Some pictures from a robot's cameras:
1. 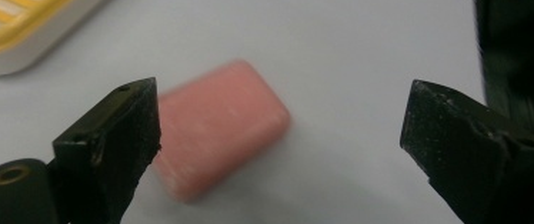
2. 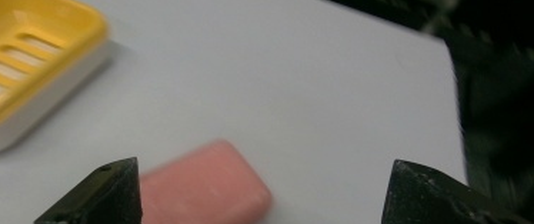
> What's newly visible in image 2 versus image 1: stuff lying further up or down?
Up.
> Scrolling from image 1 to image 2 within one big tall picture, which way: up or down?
Up.
